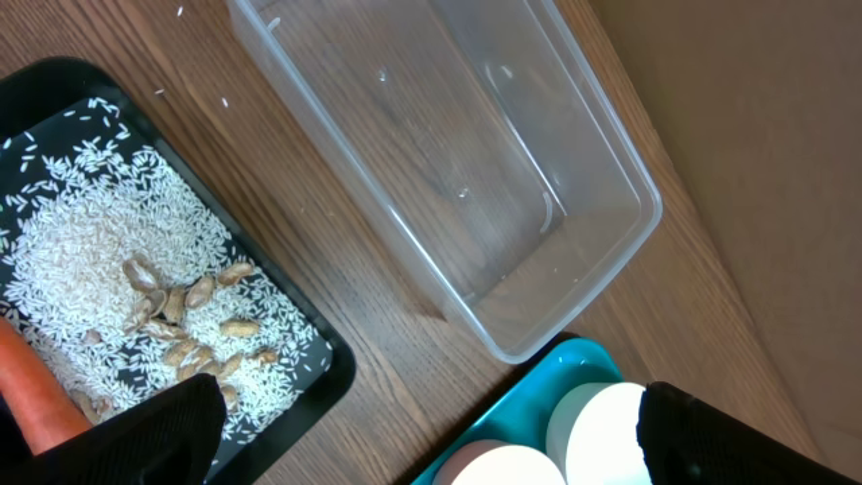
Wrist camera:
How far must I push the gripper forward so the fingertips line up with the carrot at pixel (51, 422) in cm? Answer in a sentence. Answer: I'd say 10.8 cm.
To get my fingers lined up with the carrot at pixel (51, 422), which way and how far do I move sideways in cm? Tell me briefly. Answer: From here, 22.0 cm left.
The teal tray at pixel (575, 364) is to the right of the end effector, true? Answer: Yes
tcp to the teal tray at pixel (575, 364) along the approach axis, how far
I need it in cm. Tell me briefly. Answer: Something like 25.7 cm.
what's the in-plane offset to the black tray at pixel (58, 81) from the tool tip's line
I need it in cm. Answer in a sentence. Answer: Slide 22.4 cm left and 4.5 cm up.
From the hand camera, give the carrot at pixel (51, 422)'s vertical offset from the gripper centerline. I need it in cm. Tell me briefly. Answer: 13.1 cm down relative to the gripper axis.
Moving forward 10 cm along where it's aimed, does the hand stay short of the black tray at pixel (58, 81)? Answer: Yes
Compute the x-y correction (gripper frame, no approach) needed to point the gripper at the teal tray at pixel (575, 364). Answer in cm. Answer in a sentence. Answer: Move the gripper 13.8 cm right and 21.8 cm down.
